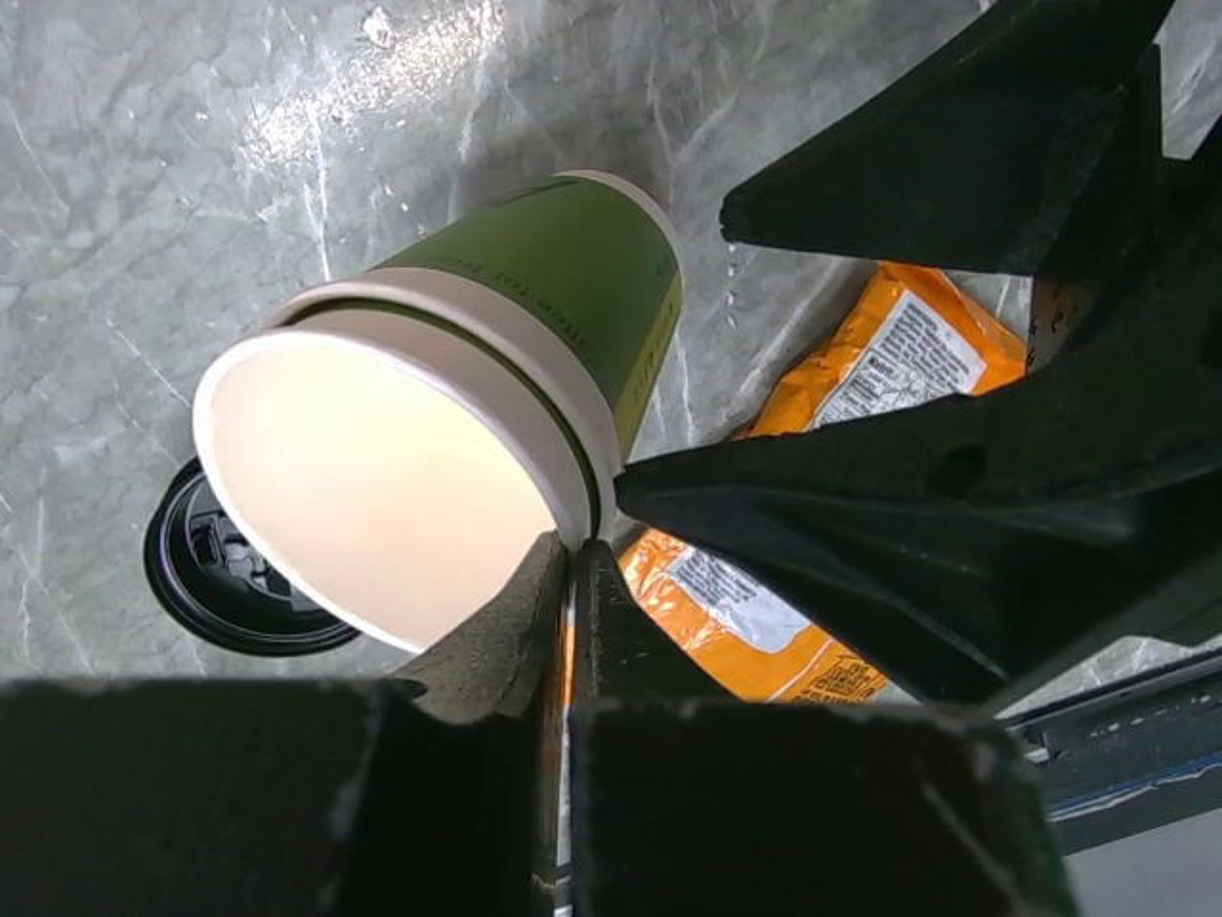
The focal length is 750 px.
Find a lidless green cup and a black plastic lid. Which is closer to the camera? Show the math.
Lidless green cup: pixel (443, 383), depth ≈ 12.5 cm
Black plastic lid: pixel (214, 583), depth ≈ 30.0 cm
Compare the depths: 12.5 < 30.0
Closer: lidless green cup
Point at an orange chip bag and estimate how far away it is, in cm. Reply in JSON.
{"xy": [919, 342], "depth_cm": 26.5}
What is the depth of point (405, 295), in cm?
13.6
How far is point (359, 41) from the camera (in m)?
0.230
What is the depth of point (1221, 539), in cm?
7.3
